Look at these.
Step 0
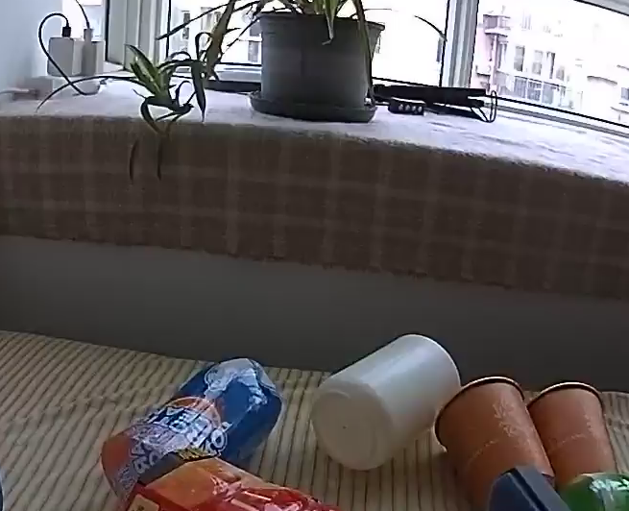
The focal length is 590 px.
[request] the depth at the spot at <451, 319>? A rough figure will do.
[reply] 24 inches
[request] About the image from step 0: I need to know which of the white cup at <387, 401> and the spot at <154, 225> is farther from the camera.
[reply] The spot at <154, 225>
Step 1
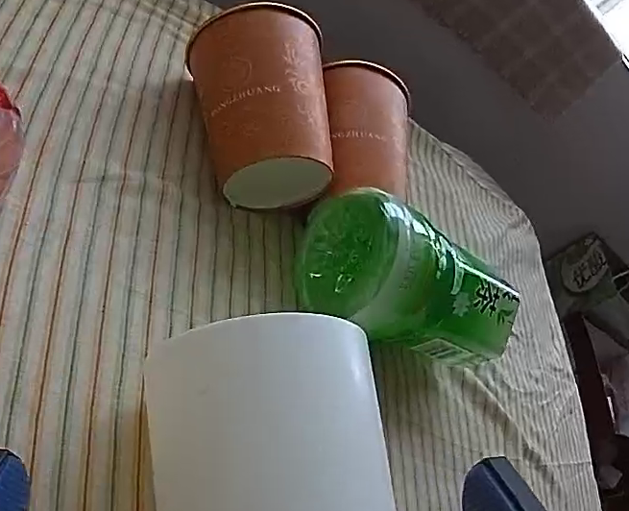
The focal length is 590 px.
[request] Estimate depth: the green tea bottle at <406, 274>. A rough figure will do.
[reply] 10 inches
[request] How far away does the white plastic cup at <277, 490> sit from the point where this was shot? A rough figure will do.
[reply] 5 inches
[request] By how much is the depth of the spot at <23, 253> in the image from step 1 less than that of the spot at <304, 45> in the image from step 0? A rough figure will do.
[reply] 17 inches
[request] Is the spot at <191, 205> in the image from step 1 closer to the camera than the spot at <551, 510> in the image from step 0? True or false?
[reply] False
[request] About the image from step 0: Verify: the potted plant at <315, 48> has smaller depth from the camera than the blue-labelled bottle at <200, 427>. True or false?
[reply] False
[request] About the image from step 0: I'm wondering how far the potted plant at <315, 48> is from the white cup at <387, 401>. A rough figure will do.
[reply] 16 inches
